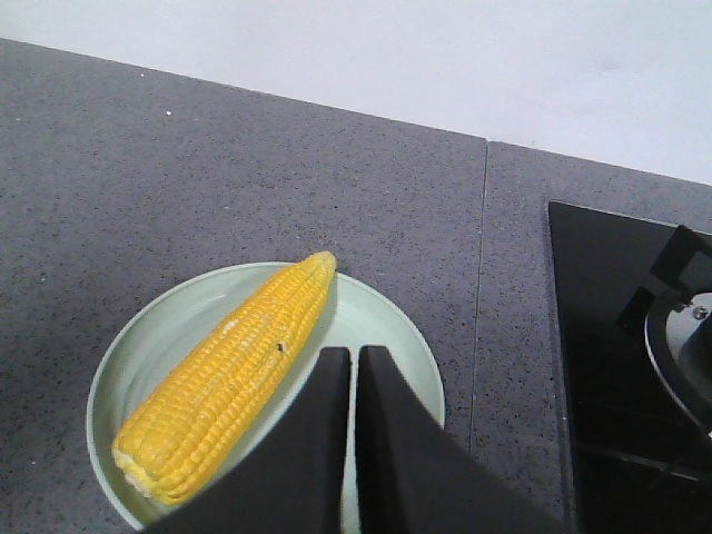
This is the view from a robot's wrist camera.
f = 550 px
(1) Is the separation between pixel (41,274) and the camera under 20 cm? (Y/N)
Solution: N.
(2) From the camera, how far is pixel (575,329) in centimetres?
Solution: 40.6
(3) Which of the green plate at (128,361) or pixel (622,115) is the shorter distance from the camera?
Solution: green plate at (128,361)
